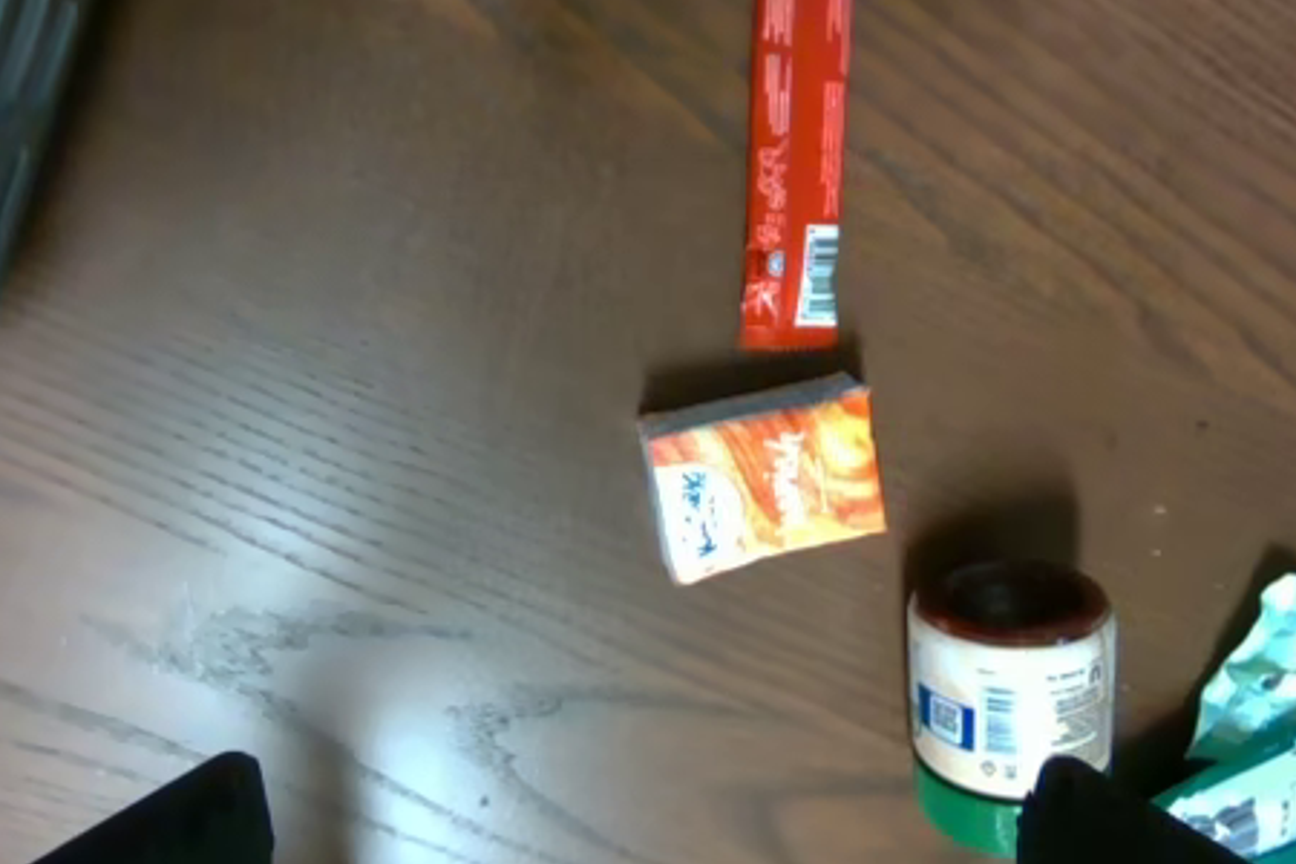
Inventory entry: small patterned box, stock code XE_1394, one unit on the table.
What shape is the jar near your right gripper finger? A short, round cylinder.
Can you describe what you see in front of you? I see a dark wooden surface with a narrow red packet, a small orange and white box and a jar with a green end on it. A green and white crinkled packet is partly visible at the right edge, and a dark object is in the top left corner. The dark tips of my gripper show along the bottom.
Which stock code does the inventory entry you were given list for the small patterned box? The listed stock code is XE_1394.
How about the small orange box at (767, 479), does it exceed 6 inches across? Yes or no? No
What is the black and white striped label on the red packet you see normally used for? It is a barcode, which is scanned to identify a product.
